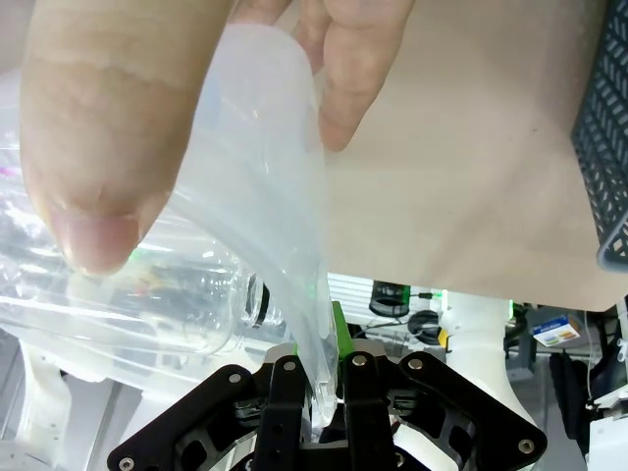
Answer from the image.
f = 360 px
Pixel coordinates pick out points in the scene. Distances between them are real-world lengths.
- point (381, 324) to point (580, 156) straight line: 0.78 m
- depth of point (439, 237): 0.41 m
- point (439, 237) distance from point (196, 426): 0.37 m
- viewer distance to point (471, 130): 0.28 m
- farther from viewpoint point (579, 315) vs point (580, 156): point (579, 315)
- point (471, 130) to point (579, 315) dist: 1.69 m
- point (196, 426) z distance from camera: 0.09 m
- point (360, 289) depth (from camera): 0.84 m
